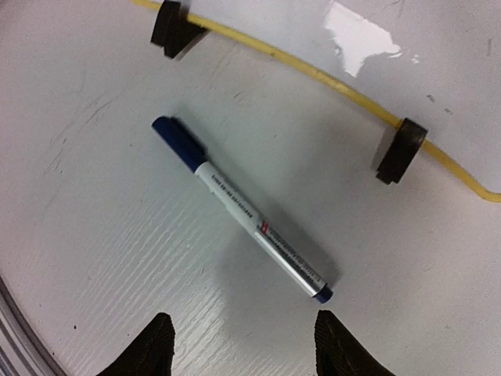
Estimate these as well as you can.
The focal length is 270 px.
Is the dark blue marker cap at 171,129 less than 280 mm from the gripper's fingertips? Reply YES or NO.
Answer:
YES
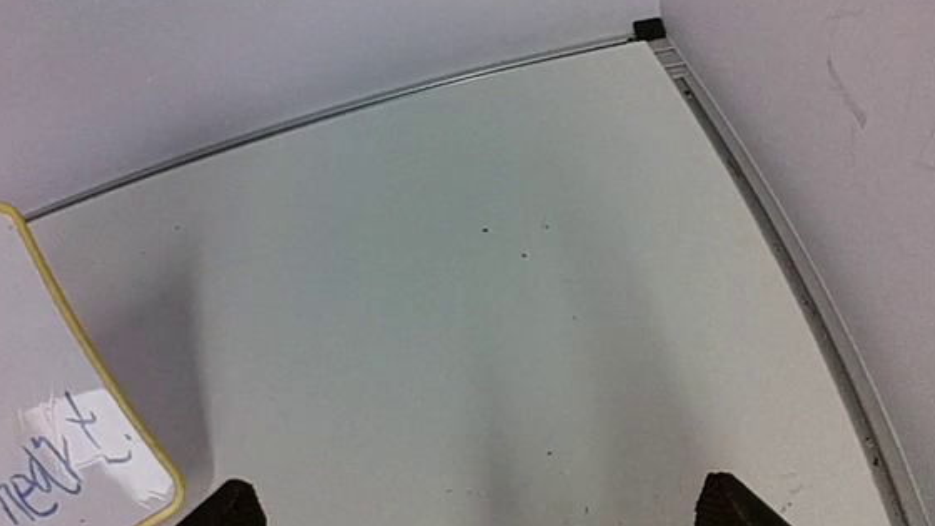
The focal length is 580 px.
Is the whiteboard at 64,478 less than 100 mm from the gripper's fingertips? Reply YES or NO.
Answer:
NO
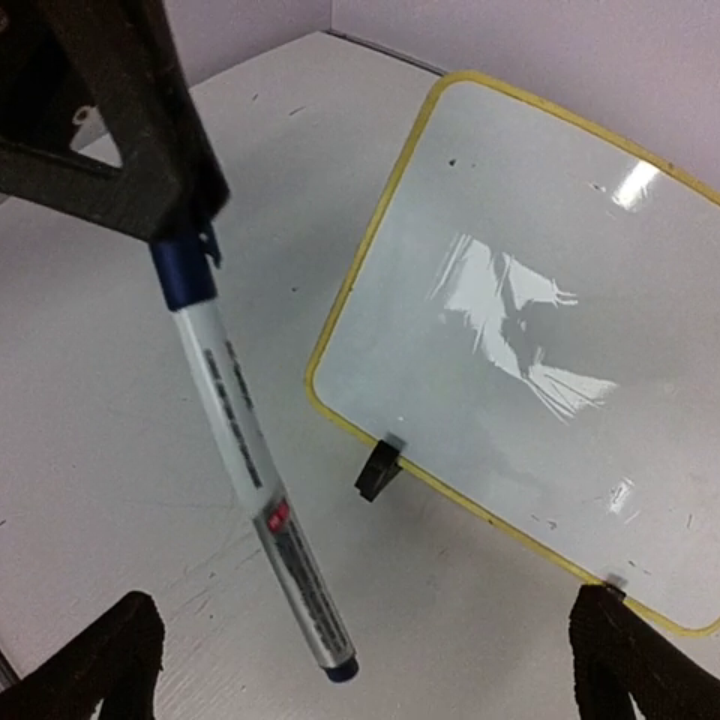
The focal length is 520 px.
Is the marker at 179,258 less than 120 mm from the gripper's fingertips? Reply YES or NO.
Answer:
YES
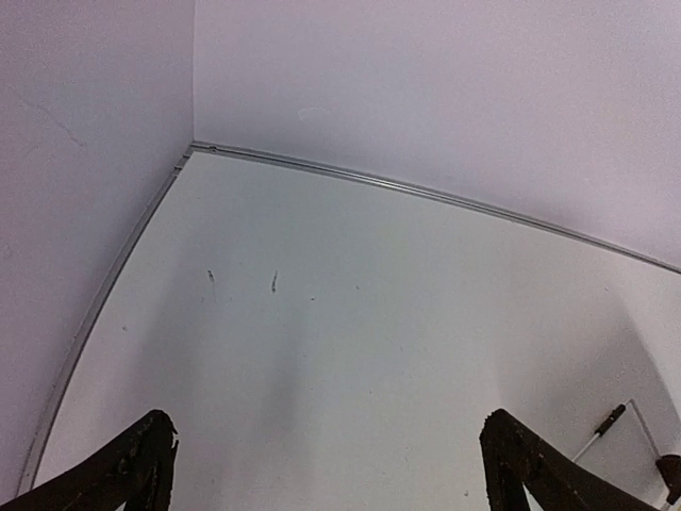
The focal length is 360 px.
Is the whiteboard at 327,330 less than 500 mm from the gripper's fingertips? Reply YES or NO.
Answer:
YES
